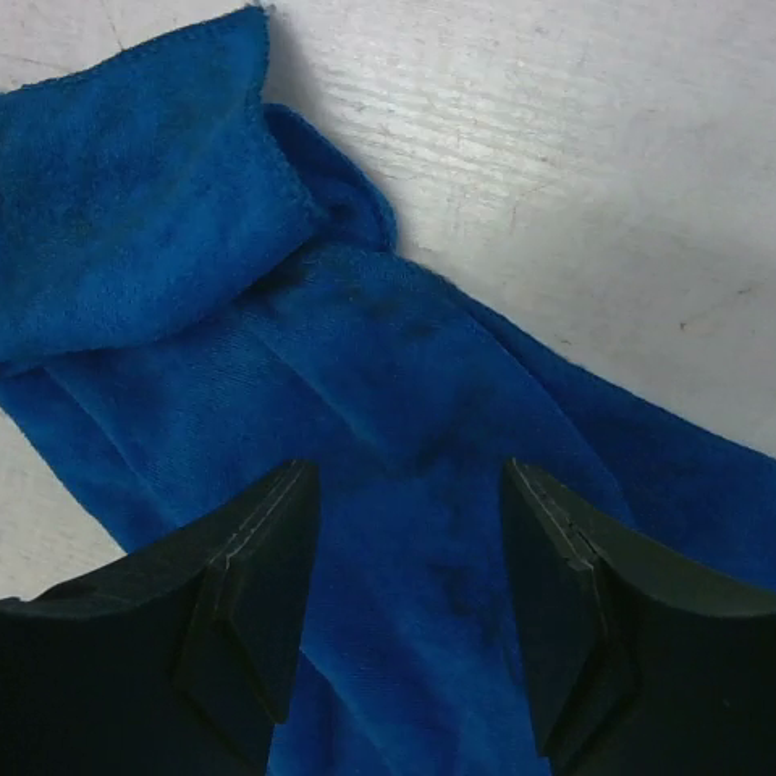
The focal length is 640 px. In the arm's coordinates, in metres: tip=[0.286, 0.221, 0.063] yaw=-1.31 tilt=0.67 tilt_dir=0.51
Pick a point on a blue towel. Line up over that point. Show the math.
Blue towel: pixel (141, 251)
Where the gripper would land: (425, 417)
Error right in the image ≈ -0.078 m
Error up in the image ≈ 0.049 m
Image right, in the arm's axes = (cos(yaw), sin(yaw)) = (cos(-1.31), sin(-1.31)) = (0.258, -0.966)
Image up, in the arm's axes = (-sin(yaw), cos(yaw)) = (0.966, 0.258)
Move = error right × image right + error up × image up = -0.078 × (0.258, -0.966) + 0.049 × (0.966, 0.258) = (0.027, 0.088) m
New position = tip + move = (0.286, 0.221) + (0.027, 0.088) = (0.313, 0.309) m
Length of the move = √(0.027² + 0.088²) = 0.092 m
Already lined up (within 0.02 m)? 0.092 ≥ 0.02, so no
